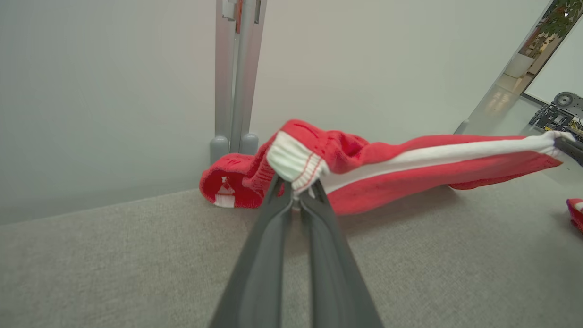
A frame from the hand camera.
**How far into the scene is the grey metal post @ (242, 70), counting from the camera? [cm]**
42.0 cm

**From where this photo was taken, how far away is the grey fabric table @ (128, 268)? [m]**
0.155 m

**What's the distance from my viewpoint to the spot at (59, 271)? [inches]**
5.6 in

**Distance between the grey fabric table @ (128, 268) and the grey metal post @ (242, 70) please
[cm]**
36.4 cm

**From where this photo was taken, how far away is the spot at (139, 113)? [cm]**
39.7 cm

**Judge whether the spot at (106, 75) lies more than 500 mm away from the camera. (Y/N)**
N

